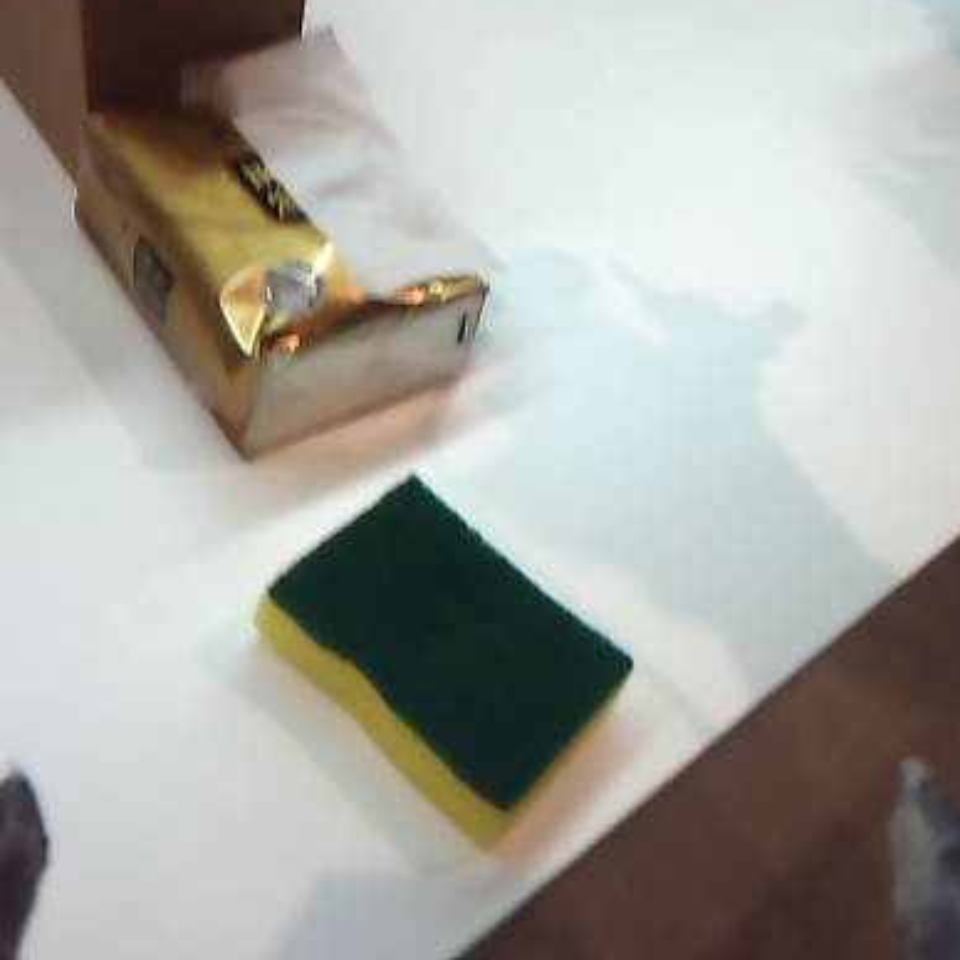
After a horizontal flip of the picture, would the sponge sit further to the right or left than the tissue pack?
Left.
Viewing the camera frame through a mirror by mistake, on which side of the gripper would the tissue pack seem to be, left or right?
Right.
